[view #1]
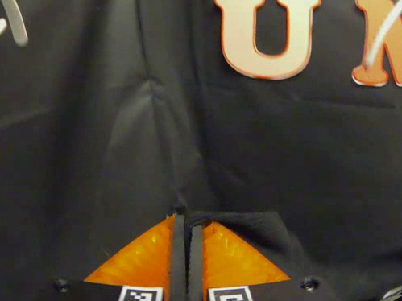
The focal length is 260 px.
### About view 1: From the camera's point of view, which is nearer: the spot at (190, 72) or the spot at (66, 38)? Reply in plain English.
That would be the spot at (66, 38).

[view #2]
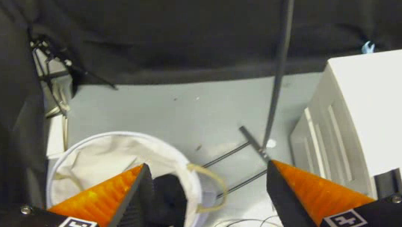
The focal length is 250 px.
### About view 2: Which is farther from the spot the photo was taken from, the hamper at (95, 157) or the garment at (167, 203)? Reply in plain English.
The more distant is the garment.

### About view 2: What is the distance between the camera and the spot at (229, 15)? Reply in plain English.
Approximately 85.8 cm.

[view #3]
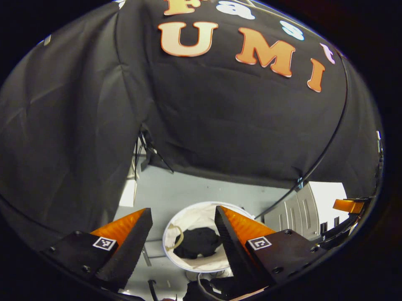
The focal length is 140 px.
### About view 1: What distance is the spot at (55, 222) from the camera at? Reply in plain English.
Roughly 60.3 cm from the viewpoint.

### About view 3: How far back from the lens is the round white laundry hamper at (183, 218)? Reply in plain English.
Approximately 55.7 cm.

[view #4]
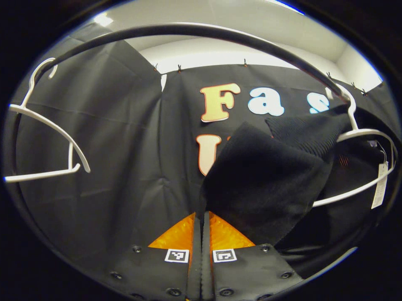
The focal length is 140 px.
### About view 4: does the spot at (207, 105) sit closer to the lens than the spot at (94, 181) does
no

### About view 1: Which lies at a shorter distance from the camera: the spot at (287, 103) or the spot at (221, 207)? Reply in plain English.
It's the spot at (287, 103).

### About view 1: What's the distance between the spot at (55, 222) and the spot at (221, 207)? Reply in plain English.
roughly 57.6 cm

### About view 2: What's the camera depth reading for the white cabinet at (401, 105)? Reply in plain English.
39.4 cm.

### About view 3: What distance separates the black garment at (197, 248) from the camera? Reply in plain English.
It's roughly 69.1 cm from the lens.

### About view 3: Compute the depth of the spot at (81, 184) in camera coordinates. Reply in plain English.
It's roughly 44.3 cm from the lens.

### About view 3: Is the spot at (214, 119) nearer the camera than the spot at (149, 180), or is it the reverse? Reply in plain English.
Pretty sure it's the spot at (214, 119).

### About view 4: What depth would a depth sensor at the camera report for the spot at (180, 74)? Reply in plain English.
About 97.7 cm.

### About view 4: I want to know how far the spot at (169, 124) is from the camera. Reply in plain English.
Depth: 91.5 cm.

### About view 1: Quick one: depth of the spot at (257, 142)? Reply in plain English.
79.2 cm, roughly.

